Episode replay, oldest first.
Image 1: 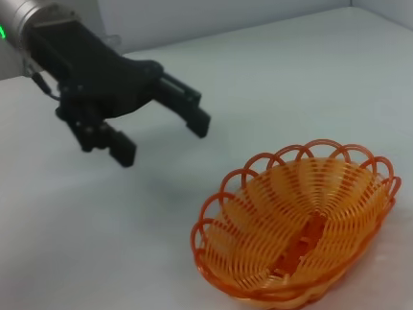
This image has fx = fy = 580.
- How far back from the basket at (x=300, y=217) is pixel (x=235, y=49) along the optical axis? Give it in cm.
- Pixel (x=235, y=49) sits 38 cm further back.
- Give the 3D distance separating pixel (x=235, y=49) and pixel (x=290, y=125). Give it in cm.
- Straight line: 27 cm.
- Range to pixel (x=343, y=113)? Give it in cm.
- Its depth is about 61 cm.
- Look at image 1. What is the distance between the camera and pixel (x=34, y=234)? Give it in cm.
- Close to 50 cm.
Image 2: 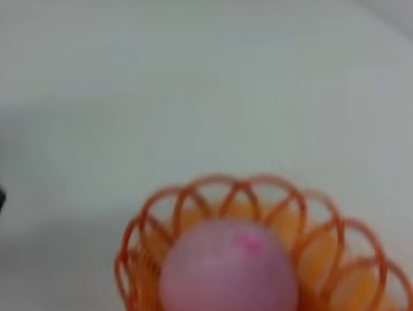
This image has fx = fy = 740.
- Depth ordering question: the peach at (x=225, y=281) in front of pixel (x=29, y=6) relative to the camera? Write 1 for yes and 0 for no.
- 1
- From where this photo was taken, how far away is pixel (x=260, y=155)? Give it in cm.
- It's roughly 50 cm from the lens.
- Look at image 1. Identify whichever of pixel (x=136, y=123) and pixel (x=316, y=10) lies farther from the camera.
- Farther: pixel (x=316, y=10)
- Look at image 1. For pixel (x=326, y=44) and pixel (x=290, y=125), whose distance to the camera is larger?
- Farther: pixel (x=326, y=44)
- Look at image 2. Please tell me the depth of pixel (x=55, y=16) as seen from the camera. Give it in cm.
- Around 66 cm.
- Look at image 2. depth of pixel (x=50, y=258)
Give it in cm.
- That's 41 cm.
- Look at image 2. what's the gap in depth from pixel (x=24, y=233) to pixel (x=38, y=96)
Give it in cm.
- It's 12 cm farther away.
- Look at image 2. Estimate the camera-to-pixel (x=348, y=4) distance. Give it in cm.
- Around 68 cm.
